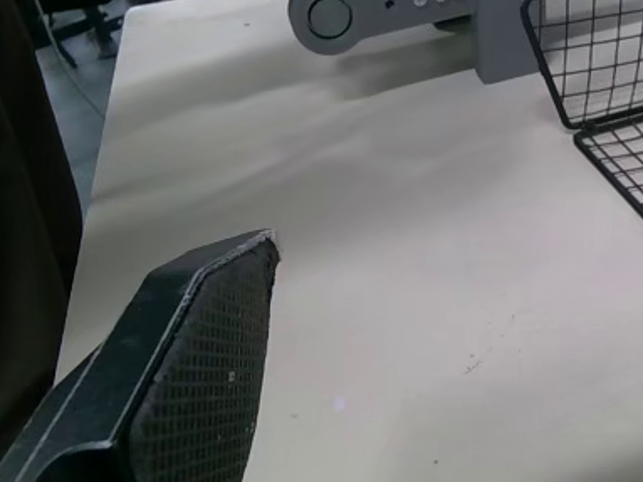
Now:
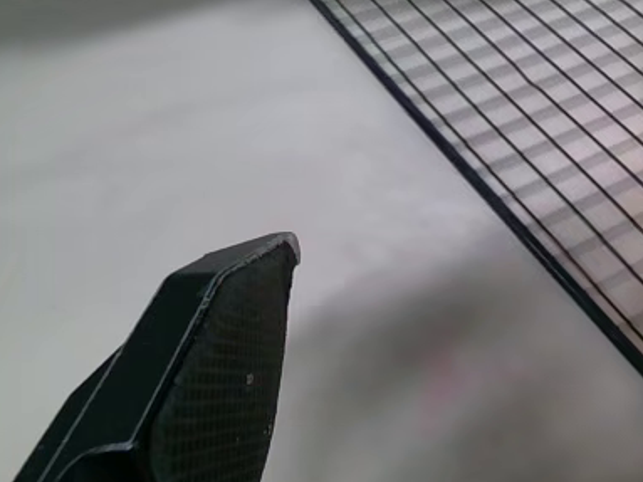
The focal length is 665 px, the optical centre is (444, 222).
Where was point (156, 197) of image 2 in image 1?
[504, 365]
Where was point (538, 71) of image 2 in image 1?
out of view
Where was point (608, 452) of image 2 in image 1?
out of view
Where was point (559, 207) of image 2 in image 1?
out of view
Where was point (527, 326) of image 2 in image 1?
out of view
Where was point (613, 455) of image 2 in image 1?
out of view
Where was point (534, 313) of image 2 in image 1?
out of view
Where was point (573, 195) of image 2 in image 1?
out of view
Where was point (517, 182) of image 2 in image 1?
out of view
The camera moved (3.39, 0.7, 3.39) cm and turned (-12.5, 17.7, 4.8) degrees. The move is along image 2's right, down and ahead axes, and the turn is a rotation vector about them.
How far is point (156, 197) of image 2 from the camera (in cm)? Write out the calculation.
In image 1: (504, 365)
Lens distortion: small
With the camera's turn undone = (504, 365) rotated by (12.5, -17.7, -4.8) degrees = (302, 221)
Parallax in x = 302 - 156 = 146 px
Pixels from centre = 302 - 444 = -142 px
Depth = (focal length * move right - pixels from centre * move ahead) / parallax = (665 * 3.39 - (-142) * 3.39) / 146 = (2254.35 - (-481.38)) / 146 = 2735.73 / 146 = 18.7 cm
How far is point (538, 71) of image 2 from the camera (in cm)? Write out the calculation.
In image 1: out of view, so can't triangulate
Estimated depth ~ 23.7 cm
